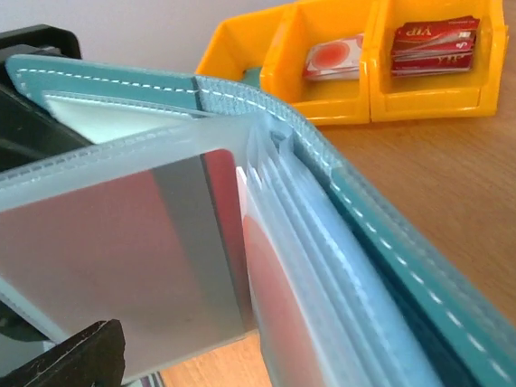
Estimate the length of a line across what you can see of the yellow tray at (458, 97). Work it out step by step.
True size ≈ 36.4 cm
Edges: (201, 62), (502, 62)
Size in the image = 502 - 201 = 301 px
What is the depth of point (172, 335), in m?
0.129
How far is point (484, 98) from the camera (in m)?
0.342
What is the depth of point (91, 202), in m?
0.081
